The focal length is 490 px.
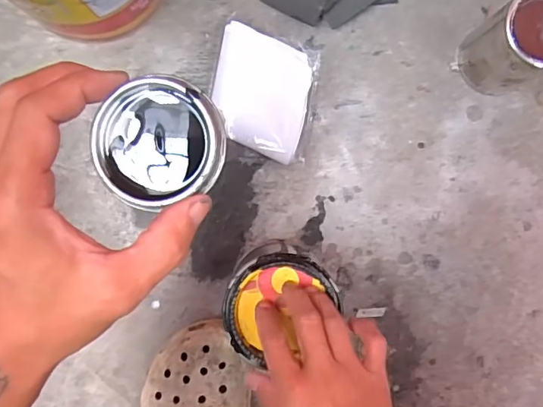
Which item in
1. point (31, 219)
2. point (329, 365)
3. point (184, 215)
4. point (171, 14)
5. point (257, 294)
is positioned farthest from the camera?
point (171, 14)

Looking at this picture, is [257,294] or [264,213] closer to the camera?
[257,294]

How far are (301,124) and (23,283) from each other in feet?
1.099

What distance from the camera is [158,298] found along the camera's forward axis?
522 millimetres

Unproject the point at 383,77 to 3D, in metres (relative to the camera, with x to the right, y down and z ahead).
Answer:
(0.118, -0.131, 0.517)

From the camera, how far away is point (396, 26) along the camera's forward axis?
51.1cm

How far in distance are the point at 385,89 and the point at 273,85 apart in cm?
12.0

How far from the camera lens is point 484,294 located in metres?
0.525

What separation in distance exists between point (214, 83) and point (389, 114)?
18.6cm

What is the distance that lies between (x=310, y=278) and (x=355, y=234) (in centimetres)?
12.3

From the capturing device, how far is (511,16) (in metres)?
0.417

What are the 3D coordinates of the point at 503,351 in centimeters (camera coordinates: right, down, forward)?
(24.8, 15.9, 52.9)

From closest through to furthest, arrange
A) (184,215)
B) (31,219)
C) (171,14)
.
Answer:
(31,219)
(184,215)
(171,14)

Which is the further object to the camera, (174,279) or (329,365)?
(174,279)

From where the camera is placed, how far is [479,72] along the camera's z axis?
19.08 inches

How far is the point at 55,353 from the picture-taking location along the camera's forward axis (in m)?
0.227

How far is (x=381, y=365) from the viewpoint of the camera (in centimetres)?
36.9

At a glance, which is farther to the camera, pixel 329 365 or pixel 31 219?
pixel 329 365

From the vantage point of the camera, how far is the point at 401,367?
1.756 ft

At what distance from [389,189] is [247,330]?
216 mm

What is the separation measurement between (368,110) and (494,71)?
123mm

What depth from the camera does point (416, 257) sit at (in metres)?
0.524

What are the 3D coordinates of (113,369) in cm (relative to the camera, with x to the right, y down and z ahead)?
(-16.8, 17.6, 52.5)
